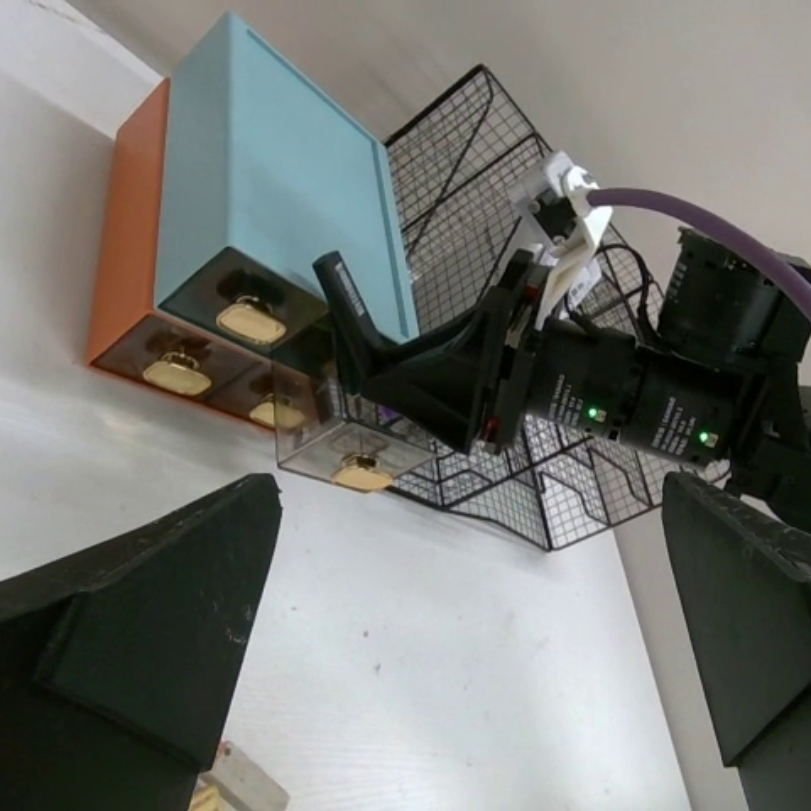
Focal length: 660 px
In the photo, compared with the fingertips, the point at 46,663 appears lower.
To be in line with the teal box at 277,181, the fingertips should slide 13 centimeters left.
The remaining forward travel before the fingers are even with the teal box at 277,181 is 30 centimeters.
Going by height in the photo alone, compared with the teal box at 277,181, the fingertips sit lower.
